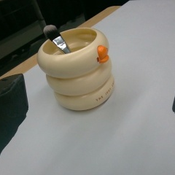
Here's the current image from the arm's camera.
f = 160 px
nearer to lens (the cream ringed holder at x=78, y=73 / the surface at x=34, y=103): the cream ringed holder at x=78, y=73
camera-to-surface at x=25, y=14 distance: 167.4 cm
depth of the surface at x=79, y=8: 266.1 cm
